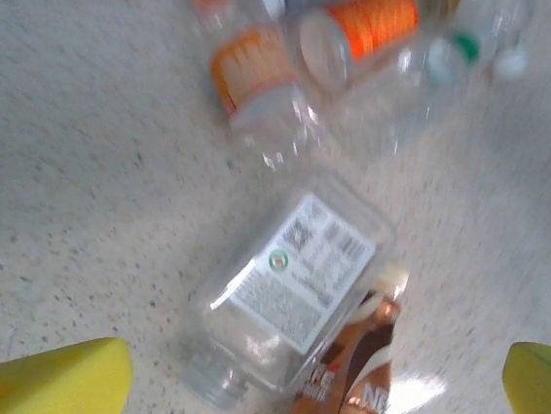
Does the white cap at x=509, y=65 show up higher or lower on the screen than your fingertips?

higher

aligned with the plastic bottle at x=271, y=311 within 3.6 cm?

no

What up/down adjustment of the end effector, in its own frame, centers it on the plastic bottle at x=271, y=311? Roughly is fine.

8 cm down

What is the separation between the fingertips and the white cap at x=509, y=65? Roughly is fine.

approx. 36 cm

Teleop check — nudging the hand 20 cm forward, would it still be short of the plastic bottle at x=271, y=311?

no

